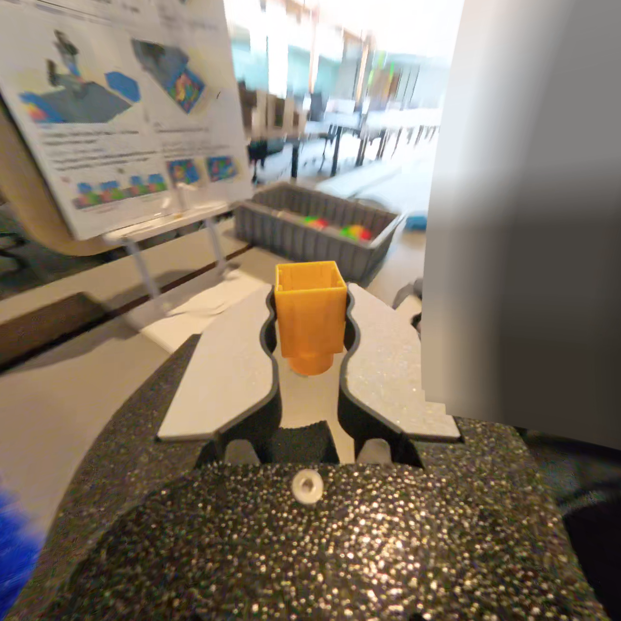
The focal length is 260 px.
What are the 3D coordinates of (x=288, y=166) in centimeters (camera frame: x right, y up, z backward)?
(-31.8, 209.6, -379.9)

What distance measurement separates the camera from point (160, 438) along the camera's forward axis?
6.2 centimetres

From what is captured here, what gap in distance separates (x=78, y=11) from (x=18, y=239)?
2.447 meters

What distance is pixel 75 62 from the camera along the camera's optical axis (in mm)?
267

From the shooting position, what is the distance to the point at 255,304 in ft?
0.387

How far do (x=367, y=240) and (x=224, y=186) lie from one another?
45.3cm

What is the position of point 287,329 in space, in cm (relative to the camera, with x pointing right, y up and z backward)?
(-1.1, -0.9, -12.6)

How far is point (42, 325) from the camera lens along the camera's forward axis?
0.415 meters

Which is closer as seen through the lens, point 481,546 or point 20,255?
point 481,546

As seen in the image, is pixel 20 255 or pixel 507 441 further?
pixel 20 255

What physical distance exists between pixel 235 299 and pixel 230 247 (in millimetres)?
224

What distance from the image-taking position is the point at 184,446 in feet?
0.197

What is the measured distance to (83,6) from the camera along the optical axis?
0.262 meters

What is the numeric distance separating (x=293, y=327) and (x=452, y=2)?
7062 mm

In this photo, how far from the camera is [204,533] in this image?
0.043 meters

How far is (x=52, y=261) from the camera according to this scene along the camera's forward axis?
5.851 feet

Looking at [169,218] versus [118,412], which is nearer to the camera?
[118,412]

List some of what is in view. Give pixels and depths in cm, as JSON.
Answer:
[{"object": "grey bin", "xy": [316, 232], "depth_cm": 58.4}, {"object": "orange block", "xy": [311, 319], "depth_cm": 12.4}, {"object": "propped instruction sheet", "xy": [124, 111], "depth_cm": 31.6}, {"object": "worktop", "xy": [67, 403], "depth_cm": 32.6}]
